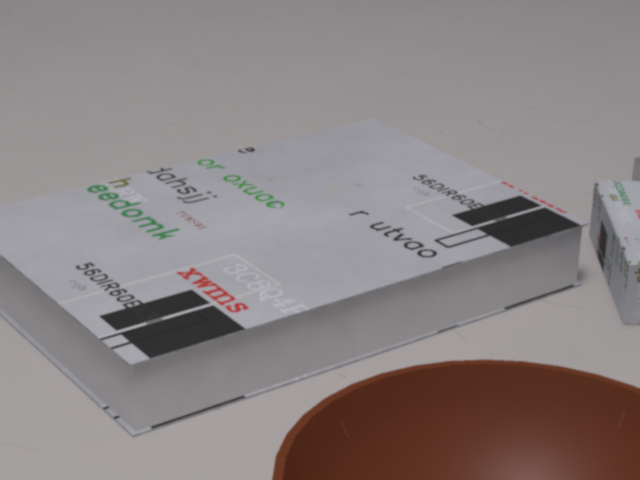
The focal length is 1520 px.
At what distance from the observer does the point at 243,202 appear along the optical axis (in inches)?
25.14

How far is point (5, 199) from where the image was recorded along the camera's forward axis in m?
0.708

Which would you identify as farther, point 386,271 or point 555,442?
point 386,271

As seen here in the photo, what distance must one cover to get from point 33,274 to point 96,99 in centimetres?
27.8

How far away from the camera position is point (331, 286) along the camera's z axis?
1.867ft

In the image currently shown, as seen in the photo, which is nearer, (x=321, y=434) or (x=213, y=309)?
(x=321, y=434)

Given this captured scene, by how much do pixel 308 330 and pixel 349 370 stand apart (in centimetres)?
2.5

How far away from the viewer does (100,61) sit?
895 mm

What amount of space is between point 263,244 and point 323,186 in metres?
0.065

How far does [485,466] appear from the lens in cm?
49.3

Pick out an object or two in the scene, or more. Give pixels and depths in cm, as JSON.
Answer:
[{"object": "book", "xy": [269, 267], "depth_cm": 58.3}]

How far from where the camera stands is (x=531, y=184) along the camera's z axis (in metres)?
0.739

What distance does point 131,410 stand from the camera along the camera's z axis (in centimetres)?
52.5

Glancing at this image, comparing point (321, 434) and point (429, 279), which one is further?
point (429, 279)

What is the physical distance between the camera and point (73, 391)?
1.811ft

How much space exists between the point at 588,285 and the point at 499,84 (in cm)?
25.8

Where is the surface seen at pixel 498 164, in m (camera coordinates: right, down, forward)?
(0.090, -0.038, 0.761)

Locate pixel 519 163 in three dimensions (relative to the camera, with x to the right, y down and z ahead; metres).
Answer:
(0.100, -0.038, 0.763)
